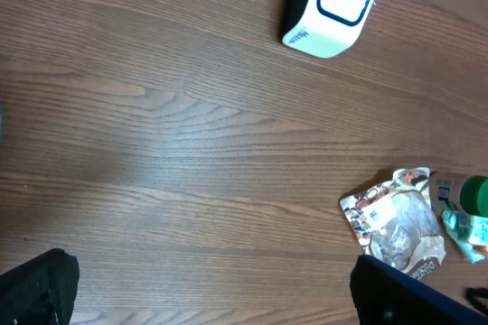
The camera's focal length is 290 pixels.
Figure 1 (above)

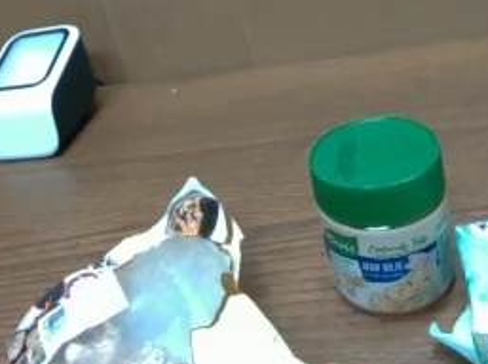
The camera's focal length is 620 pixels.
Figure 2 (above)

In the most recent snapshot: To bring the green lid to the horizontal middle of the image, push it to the left.
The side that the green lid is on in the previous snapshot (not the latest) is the right.
